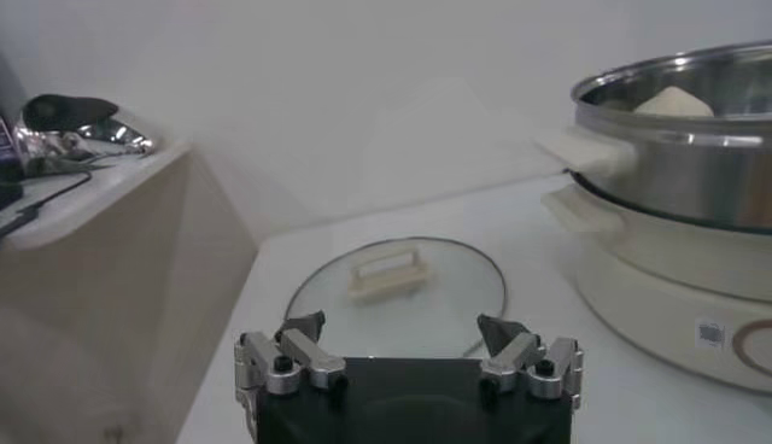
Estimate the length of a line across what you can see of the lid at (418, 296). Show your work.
Real size ≈ 28.1 cm
Edge pixels: (294, 295), (506, 298)
Apparent size = √((506 - 294)² + (298 - 295)²) = 212 px
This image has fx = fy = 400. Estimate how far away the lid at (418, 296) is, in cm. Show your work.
Distance from the camera = focal length · real size / apparent size = 400 · 28.1 / 212 = 53.0 cm
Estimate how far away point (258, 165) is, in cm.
69.5
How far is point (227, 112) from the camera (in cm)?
65.2
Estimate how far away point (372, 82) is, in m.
0.646
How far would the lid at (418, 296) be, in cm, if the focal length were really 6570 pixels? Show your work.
Distance from the camera = focal length · real size / apparent size = 6570 · 28.1 / 212 = 870.8 cm
